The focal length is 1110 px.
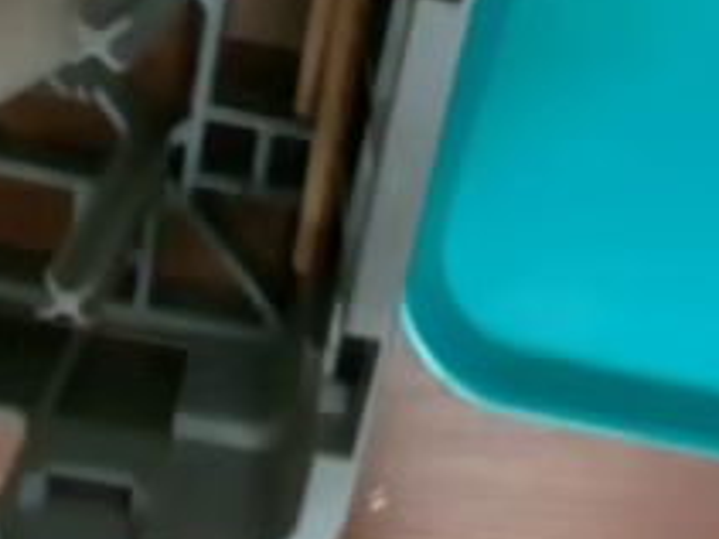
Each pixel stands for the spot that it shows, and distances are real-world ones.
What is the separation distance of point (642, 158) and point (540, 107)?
0.03 m

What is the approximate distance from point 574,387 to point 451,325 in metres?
0.04

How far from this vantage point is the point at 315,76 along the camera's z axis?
27.5cm

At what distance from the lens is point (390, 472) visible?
1.156ft

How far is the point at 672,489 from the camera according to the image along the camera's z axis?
0.35 metres

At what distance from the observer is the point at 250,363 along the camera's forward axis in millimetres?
298

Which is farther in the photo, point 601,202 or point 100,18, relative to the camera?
point 601,202

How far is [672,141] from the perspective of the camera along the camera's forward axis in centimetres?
29.7

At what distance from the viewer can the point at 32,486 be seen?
25.2 centimetres

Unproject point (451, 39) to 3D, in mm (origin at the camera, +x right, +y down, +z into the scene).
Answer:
(16, -39, 183)

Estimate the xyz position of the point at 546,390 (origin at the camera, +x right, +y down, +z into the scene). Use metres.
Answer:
(0.055, 0.035, 0.323)

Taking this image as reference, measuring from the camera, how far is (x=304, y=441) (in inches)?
9.41

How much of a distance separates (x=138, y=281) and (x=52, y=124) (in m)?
0.05

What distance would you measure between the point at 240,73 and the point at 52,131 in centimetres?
5.3

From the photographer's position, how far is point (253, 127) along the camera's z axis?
0.922ft

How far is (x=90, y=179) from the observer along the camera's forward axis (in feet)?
0.95

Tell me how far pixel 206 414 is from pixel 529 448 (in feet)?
0.38

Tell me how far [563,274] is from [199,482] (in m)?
0.12

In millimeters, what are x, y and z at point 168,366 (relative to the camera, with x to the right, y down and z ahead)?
(-49, 25, 294)

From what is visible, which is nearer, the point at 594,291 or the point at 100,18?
the point at 100,18
